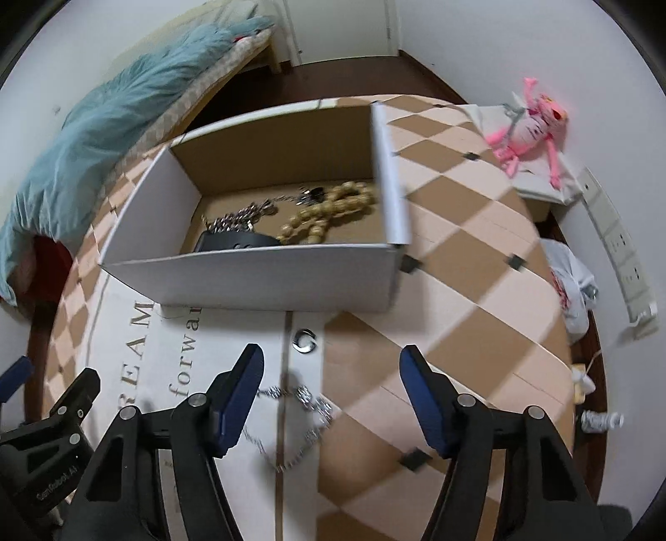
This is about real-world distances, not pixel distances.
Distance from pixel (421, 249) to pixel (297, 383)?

Approximately 0.118 metres.

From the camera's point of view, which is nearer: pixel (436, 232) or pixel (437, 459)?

Pixel (437, 459), I think.

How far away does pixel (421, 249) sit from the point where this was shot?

About 0.167 metres from the camera.

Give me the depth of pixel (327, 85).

1.292 metres, roughly.

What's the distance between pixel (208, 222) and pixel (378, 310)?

About 0.165 metres.

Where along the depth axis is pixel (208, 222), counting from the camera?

Somewhere near 0.208 metres.

